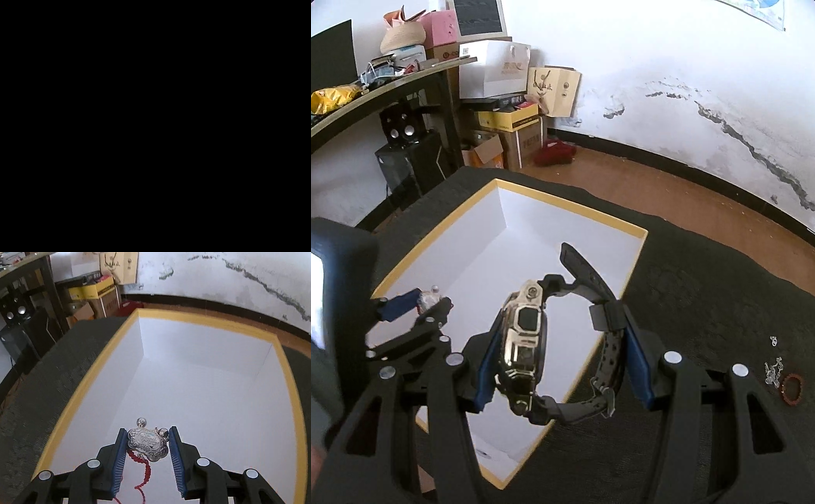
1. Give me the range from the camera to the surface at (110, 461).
About 7.6 centimeters
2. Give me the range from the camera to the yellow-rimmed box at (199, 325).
About 24.7 centimeters
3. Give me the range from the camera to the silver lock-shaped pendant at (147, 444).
About 10.7 centimeters
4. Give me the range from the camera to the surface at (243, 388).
About 27.2 centimeters
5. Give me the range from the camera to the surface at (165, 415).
About 24.5 centimeters
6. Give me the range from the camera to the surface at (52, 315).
About 80.9 centimeters
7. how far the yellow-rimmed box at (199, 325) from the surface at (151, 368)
About 11.9 centimeters
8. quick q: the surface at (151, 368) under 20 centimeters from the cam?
No
